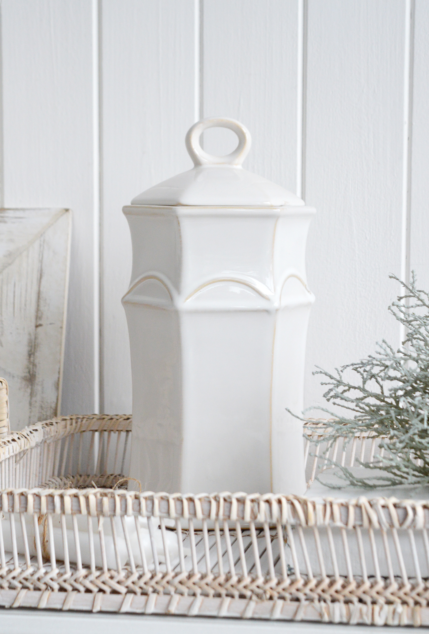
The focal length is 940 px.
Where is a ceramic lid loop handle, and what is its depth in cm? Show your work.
Pixel: (211, 158)
Edges: (185, 142), (251, 141)
Span in the image = sqrt((251 - 185)^2 + (142 - 141)^2) = 66 px
Physical span ≈ 5.0 cm
Distance from the camera = focal length * physical span / span in the image = 940 * 5.0 / 66 = 71.2 cm
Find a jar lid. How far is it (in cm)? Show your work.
Pixel: (218, 177)
Edges: (136, 196), (302, 201)
Span in the image = sqrt((302 - 136)^2 + (201 - 196)^2) = 166 px
Physical span ≈ 12.2 cm
Distance from the camera = focal length * physical span / span in the image = 940 * 12.2 / 166 = 69.1 cm
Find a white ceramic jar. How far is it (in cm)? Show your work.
Pixel: (216, 326)
Edges: (216, 118), (219, 491)
Span in the image = sqrt((219 - 216)^2 + (491 - 118)^2) = 373 px
Physical span ≈ 27.4 cm
Distance from the camera = focal length * physical span / span in the image = 940 * 27.4 / 373 = 69.1 cm
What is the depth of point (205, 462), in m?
0.69
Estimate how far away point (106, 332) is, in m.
0.90
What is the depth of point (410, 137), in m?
0.86
